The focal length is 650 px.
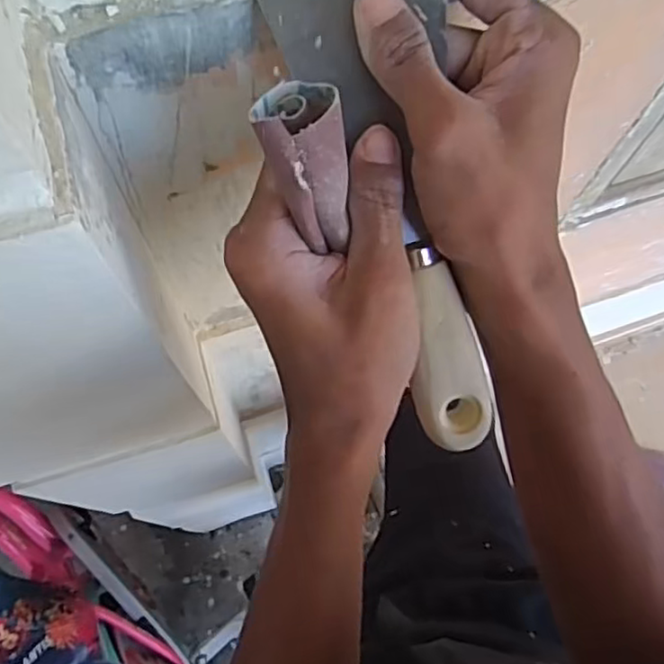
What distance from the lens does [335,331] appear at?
237mm

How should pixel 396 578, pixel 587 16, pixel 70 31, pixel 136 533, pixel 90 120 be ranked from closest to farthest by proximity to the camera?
pixel 70 31, pixel 90 120, pixel 587 16, pixel 396 578, pixel 136 533

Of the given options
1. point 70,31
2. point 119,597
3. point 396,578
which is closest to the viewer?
point 70,31

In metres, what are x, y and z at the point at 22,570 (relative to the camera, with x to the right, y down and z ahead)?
(-0.473, 0.364, 0.999)

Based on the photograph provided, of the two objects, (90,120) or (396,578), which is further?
(396,578)

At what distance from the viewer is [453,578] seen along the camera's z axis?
1.899 feet

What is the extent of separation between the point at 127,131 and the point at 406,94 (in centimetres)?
12.0

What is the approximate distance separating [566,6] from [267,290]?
0.194 m

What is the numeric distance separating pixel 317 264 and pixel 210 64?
9.1 cm

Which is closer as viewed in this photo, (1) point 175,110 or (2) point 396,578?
(1) point 175,110

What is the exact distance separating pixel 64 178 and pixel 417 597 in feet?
1.606

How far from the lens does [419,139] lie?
224 millimetres

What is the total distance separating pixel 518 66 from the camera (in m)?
0.226

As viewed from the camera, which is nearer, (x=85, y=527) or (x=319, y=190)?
(x=319, y=190)

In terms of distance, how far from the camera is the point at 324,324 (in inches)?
9.34

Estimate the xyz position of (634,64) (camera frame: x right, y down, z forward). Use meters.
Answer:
(0.167, -0.149, 0.357)

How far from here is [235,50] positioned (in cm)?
24.6

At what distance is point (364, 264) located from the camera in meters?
0.234

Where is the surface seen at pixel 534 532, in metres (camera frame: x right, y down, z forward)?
(0.096, 0.094, 0.316)

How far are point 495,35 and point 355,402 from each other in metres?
0.144

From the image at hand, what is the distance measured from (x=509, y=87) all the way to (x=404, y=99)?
0.124ft

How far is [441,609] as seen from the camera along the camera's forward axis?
1.810 ft

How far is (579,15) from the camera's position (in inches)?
11.82
